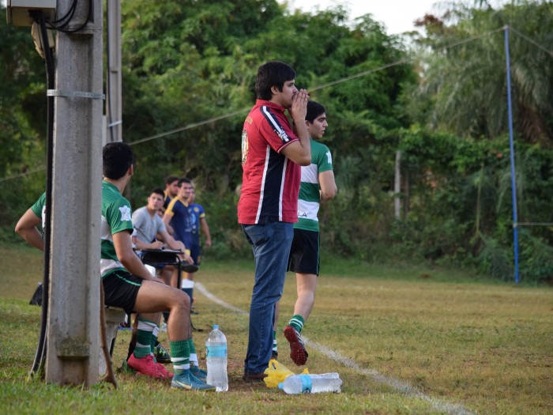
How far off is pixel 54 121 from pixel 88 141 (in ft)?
0.86

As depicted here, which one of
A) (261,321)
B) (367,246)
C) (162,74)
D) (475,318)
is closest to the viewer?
(261,321)

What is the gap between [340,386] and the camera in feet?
38.7

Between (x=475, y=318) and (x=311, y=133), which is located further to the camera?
(x=475, y=318)

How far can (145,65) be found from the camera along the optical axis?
231 feet

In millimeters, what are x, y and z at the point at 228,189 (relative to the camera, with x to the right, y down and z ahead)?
(-1503, -571, 55250)

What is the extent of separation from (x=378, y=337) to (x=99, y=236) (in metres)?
8.35

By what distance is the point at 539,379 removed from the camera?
13.3 metres

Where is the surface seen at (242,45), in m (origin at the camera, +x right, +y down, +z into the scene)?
(-1.36, -6.56, 71.12)

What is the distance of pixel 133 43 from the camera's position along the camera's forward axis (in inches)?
2879

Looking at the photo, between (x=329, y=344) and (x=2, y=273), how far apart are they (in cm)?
2190

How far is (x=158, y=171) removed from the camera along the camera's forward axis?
2141 inches

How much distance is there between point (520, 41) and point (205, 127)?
10.4 metres

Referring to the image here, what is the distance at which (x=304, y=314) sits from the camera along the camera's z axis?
14570 millimetres

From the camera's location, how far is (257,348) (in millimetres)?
12336

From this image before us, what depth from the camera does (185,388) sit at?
37.3 ft

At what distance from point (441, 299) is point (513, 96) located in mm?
22671

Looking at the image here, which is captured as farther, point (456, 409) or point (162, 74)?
point (162, 74)

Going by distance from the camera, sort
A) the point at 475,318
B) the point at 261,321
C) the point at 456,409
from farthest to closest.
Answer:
1. the point at 475,318
2. the point at 261,321
3. the point at 456,409

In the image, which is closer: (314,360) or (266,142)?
(266,142)

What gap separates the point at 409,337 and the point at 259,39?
52.2 meters

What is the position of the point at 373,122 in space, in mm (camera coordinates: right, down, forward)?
(3532, -3114, 64125)

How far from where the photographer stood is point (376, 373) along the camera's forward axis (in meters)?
13.6
